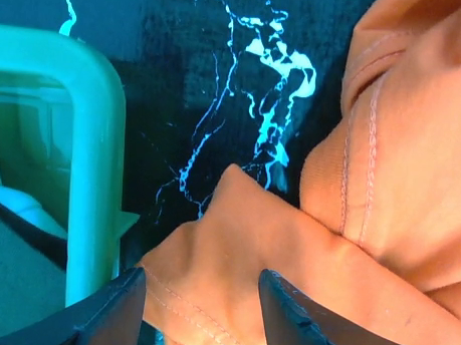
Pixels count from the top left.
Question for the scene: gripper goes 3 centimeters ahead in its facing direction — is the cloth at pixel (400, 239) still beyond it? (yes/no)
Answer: No
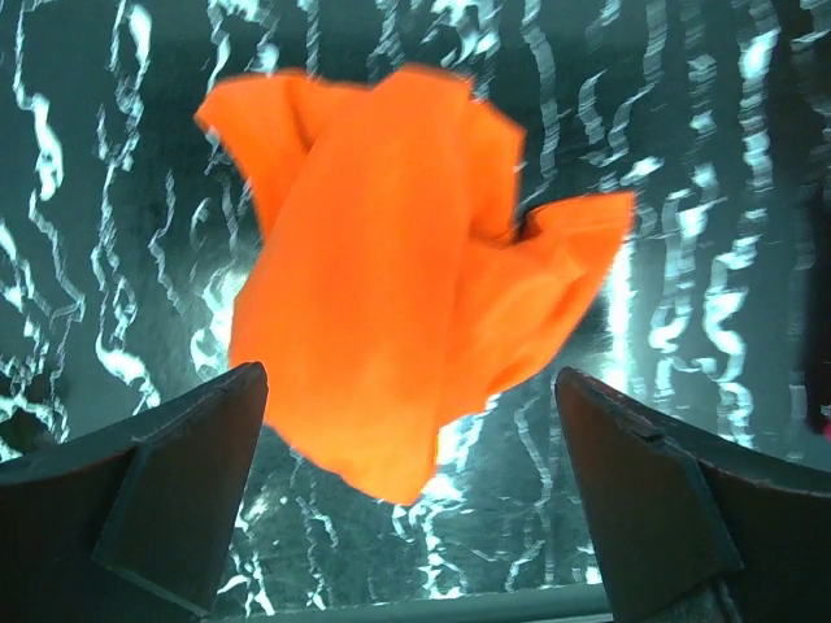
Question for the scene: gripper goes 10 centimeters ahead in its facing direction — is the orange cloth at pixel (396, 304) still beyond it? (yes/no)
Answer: No
